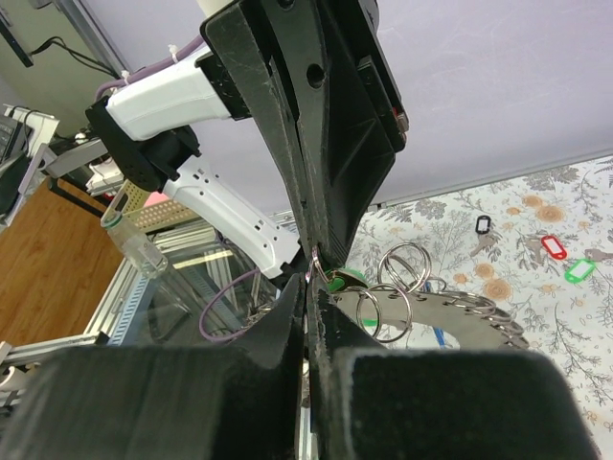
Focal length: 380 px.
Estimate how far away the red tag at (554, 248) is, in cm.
59.7
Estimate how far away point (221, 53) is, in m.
0.17
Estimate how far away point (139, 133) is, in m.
0.42
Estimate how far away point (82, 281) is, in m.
2.03
